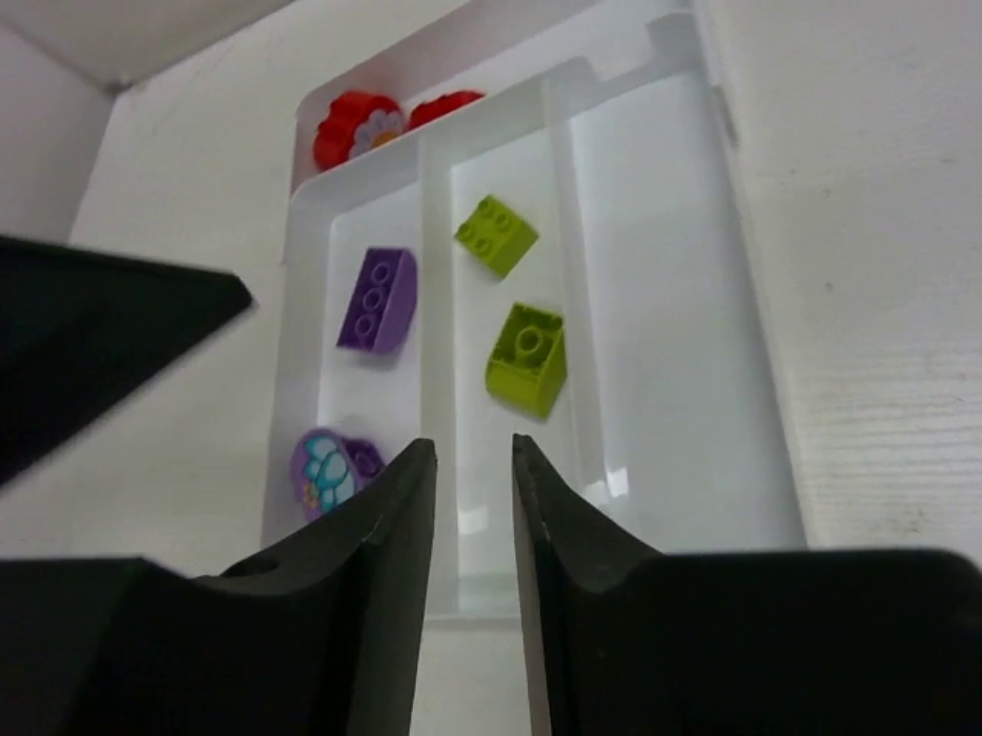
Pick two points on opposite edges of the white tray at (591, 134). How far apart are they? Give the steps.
True size ≈ 26.0 cm
Edge pixels: (279, 352), (744, 256)
Size in the image = √((744 - 279)² + (352 - 256)²) = 475 px
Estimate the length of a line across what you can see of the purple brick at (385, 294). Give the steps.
True size ≈ 6.2 cm
Edge pixels: (367, 351), (400, 249)
Size in the image = √((400 - 367)² + (351 - 249)²) = 107 px
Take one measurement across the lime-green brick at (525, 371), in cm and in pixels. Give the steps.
True size ≈ 4.6 cm
Edge pixels: (511, 404), (552, 313)
Size in the image = √((552 - 511)² + (404 - 313)²) = 100 px
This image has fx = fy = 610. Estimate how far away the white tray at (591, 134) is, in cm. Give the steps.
Distance from the camera = focal length × true size / size in the image = 610 × 26.0 / 475 = 33.4 cm
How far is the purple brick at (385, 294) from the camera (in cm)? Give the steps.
Distance from the camera = focal length × true size / size in the image = 610 × 6.2 / 107 = 35.3 cm
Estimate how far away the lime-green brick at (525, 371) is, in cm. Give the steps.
Distance from the camera = focal length × true size / size in the image = 610 × 4.6 / 100 = 28.1 cm
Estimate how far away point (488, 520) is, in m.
0.293
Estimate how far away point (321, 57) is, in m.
0.501
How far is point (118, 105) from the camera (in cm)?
69.9
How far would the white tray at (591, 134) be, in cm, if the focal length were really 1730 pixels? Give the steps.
Distance from the camera = focal length × true size / size in the image = 1730 × 26.0 / 475 = 94.7 cm
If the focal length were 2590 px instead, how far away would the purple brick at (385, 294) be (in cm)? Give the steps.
Distance from the camera = focal length × true size / size in the image = 2590 × 6.2 / 107 = 150.1 cm
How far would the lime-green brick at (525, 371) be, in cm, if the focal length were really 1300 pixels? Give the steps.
Distance from the camera = focal length × true size / size in the image = 1300 × 4.6 / 100 = 59.8 cm
